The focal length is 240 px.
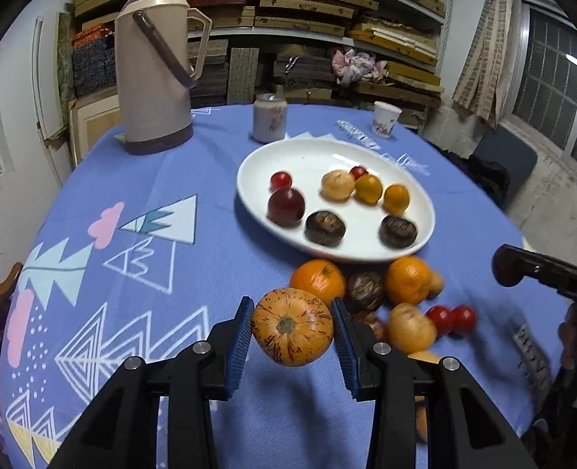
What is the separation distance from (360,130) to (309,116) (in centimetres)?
13.9

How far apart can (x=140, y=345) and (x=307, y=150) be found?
1.158 feet

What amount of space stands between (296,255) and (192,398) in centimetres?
19.3

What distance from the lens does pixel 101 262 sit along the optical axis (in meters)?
0.203

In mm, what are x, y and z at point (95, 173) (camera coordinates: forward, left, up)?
(326, 361, 118)

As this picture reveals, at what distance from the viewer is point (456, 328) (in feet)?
0.562

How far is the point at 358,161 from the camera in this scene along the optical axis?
1.222 feet

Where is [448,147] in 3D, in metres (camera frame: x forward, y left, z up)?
(1.413, -1.200, 0.672)

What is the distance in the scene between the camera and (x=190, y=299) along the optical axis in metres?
0.192

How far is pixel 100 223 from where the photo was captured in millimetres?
244

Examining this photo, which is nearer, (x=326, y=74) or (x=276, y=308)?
(x=276, y=308)

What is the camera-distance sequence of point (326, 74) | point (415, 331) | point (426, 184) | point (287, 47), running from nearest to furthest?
point (415, 331) → point (426, 184) → point (287, 47) → point (326, 74)

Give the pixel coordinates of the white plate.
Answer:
(314, 153)

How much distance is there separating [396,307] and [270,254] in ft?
0.427

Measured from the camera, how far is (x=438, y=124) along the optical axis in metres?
1.435

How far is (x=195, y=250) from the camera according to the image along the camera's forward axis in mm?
233

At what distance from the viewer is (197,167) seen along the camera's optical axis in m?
0.351

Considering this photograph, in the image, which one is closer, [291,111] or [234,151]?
[234,151]
